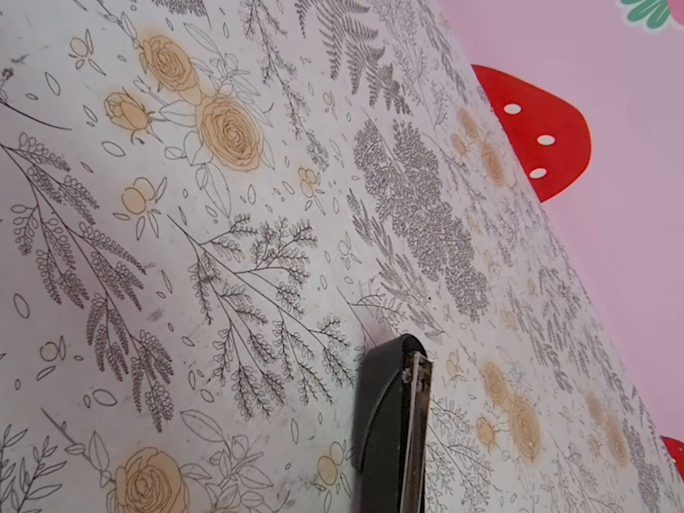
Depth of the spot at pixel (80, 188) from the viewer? I'd estimate 192 millimeters.
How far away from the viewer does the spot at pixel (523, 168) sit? The spot at pixel (523, 168) sits about 596 millimeters away.
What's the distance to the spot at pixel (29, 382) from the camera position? It's about 156 millimeters away.
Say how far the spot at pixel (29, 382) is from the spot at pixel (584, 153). That's roughly 546 millimeters.
